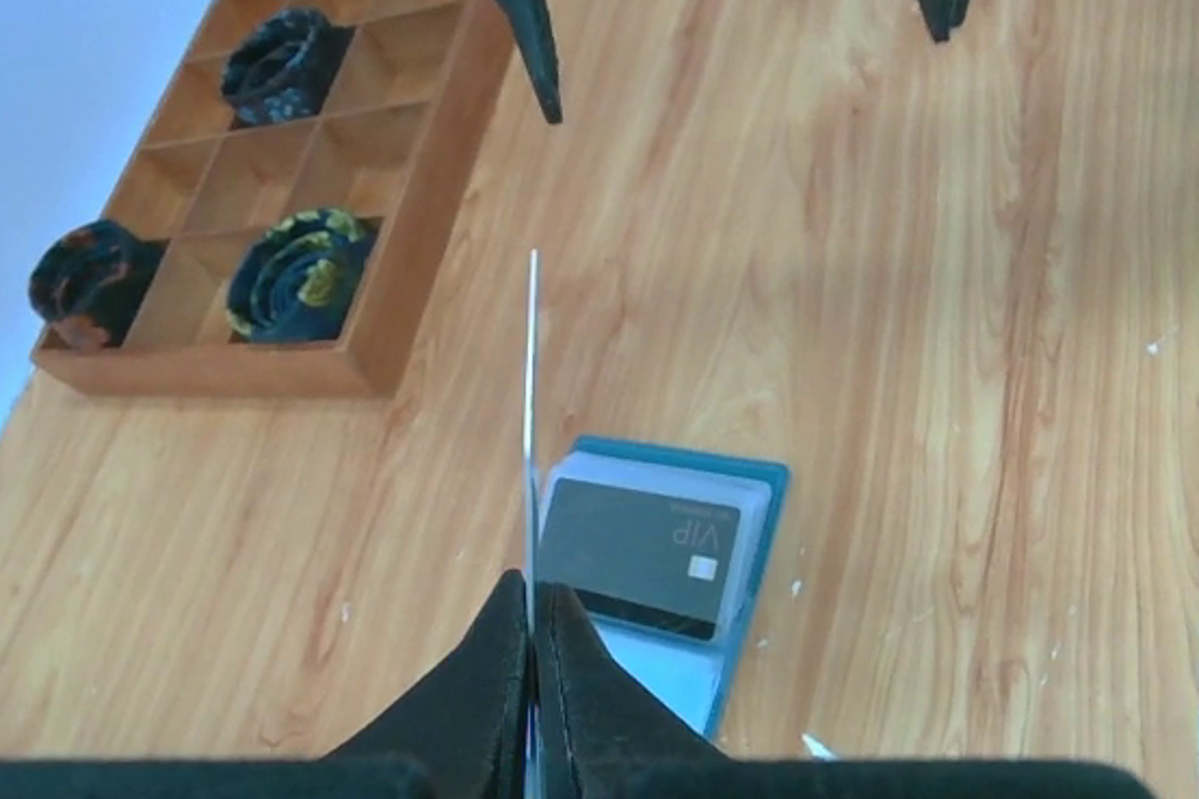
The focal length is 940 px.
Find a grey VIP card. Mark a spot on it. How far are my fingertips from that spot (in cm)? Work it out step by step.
Where the fingertips would meet: at (542, 596), depth ≈ 14.9 cm
Grey VIP card: at (635, 546), depth ≈ 38.7 cm
Ahead = object depth - fingertip depth = 38.7 - 14.9 = 23.8 cm
Right of the fingertips ≈ 3.7 cm
Down from the fingertips ≈ 0.9 cm
Distance = √(ahead² + right² + down²) = √(23.8² + 3.7² + 0.9²) = 24.1 cm
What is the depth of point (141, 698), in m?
0.492
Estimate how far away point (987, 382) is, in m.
0.379
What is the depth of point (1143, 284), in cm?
37.0
